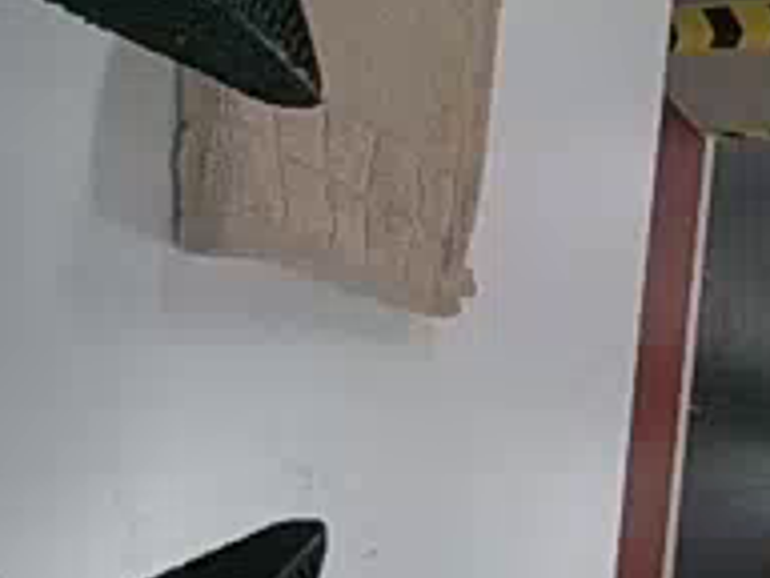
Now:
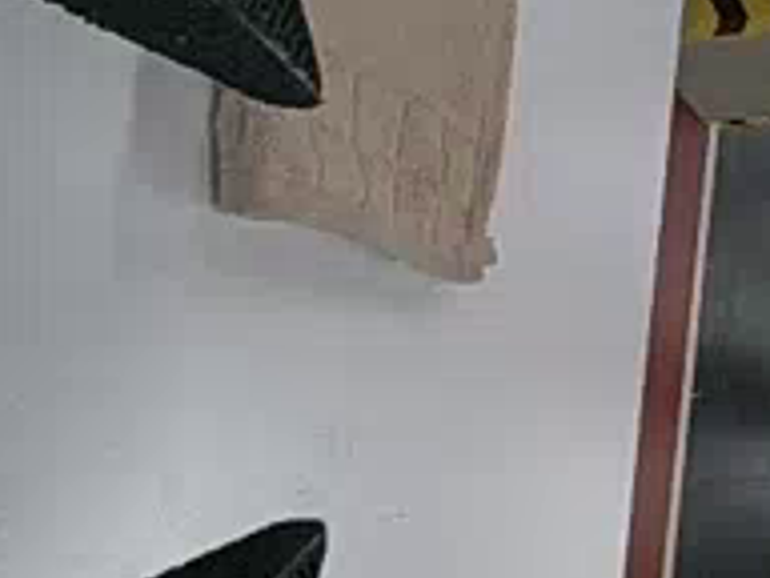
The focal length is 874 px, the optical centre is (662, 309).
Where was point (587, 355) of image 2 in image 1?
[573, 382]
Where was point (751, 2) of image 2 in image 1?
[746, 16]
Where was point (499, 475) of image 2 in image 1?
[481, 507]
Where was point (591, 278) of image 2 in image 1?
[576, 305]
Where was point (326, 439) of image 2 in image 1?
[300, 479]
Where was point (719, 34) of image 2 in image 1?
[714, 48]
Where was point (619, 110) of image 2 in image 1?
[604, 135]
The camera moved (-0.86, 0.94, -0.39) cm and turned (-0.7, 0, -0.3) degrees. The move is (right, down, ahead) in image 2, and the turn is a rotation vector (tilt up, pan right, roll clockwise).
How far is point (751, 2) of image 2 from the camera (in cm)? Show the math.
In image 1: (746, 16)
Lens distortion: small
Corrected for the turn = (746, 16) rotated by (0.7, 0, 0.3) degrees = (748, 5)
Shift in x = 748 − 751 = -3 px, too small to triangulate
Depth ≈ 236.9 cm
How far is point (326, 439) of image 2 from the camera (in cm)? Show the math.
In image 1: (300, 479)
Lens distortion: small
Corrected for the turn = (300, 479) rotated by (0.7, 0, 0.3) degrees = (300, 466)
Shift in y = 466 − 439 = 27 px
Pixels from centre = 466 − 309 = 157 px
Depth = (focal length × move down − pixels from centre × move ahead) ÷ shift = (874 × 0.94 − 157 × (-0.39)) ÷ 27 = (821.56 − (-61.23)) ÷ 27 = 882.79 ÷ 27 = 32.7 cm
